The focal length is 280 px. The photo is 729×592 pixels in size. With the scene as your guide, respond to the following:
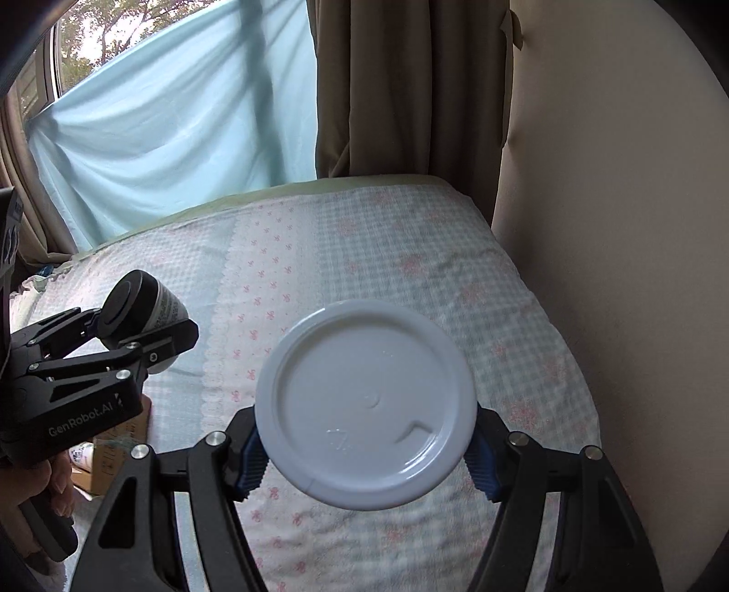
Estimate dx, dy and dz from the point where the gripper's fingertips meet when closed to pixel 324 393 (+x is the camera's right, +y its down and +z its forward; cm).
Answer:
(-1.4, -1.1, -4.6)

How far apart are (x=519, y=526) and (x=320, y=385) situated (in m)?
0.069

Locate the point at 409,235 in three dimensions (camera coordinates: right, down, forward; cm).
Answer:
(8.0, -13.7, 48.0)

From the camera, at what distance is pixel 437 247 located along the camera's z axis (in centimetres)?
46.5

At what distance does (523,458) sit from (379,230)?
1.539 ft

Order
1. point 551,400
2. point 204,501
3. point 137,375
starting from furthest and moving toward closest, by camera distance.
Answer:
1. point 551,400
2. point 137,375
3. point 204,501

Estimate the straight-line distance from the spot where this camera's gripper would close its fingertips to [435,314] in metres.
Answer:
0.267

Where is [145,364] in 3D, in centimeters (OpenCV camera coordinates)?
(-12.0, 2.9, 11.6)

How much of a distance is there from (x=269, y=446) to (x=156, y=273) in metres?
0.593

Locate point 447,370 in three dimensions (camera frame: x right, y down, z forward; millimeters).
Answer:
(26, 18, 84)

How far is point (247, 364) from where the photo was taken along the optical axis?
13.74 inches

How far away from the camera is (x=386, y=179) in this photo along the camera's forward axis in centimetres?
62.0

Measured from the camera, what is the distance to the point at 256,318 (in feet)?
1.282

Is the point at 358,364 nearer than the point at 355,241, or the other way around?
the point at 358,364

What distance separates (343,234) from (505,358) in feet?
1.123

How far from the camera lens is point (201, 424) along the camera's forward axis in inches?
11.73

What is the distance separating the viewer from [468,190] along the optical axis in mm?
682

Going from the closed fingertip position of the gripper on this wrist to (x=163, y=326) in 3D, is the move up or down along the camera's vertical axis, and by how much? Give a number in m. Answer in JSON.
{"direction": "up", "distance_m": 0.029}

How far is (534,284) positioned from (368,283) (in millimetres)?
442

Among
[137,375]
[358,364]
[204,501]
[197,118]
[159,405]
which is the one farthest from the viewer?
[197,118]

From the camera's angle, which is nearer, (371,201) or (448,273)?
(448,273)

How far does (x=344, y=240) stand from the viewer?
0.482 meters

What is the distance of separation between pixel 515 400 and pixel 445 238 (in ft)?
0.997

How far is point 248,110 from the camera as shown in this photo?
0.624 metres

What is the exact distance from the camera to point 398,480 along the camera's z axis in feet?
0.226

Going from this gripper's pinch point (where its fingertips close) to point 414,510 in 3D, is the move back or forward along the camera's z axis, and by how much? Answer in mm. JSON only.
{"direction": "forward", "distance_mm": 104}

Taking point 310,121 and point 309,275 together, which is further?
point 310,121
